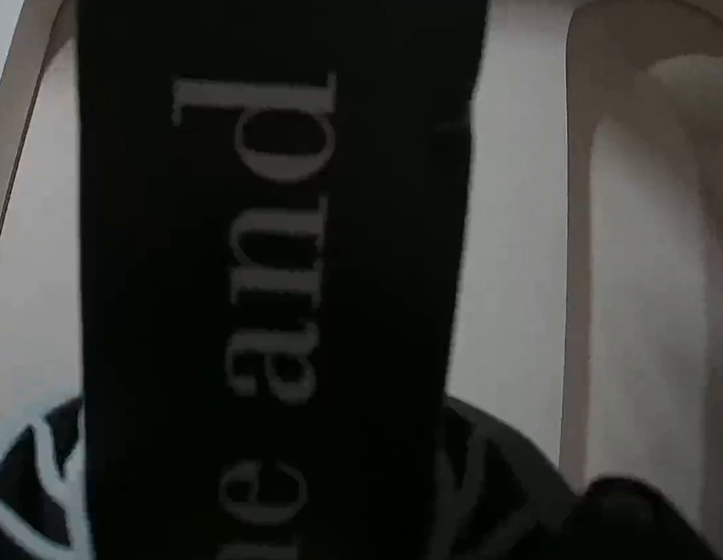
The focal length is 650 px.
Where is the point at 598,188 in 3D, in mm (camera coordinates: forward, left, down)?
(1684, -610, -224)

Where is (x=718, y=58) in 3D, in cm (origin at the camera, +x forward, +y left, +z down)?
(181.6, -104.2, -61.3)

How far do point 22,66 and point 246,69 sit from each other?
1.614 metres

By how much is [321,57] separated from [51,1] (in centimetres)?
174.6

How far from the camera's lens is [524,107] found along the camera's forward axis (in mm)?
1468

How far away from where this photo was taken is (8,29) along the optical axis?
1.303m

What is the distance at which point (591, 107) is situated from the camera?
172.1 centimetres

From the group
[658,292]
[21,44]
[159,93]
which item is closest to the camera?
[159,93]

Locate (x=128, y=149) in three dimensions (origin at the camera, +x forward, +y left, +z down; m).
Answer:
(0.054, 0.020, -0.011)

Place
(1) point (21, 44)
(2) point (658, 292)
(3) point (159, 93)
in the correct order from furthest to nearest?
(2) point (658, 292) > (1) point (21, 44) > (3) point (159, 93)

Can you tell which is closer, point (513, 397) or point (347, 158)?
point (347, 158)

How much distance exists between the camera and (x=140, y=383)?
0.061 metres

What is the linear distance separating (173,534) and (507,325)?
4.438 feet

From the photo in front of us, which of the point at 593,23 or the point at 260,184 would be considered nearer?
the point at 260,184

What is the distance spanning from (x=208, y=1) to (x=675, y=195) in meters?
1.875

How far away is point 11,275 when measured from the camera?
4.644 ft

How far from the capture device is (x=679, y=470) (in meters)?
1.596

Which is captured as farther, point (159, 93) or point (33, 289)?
point (33, 289)

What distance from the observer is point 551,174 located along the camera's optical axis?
145.0cm

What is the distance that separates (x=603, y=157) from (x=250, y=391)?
179.1cm

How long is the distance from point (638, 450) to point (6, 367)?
1490 mm

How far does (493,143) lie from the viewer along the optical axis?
1440 millimetres

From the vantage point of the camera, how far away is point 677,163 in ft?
5.693
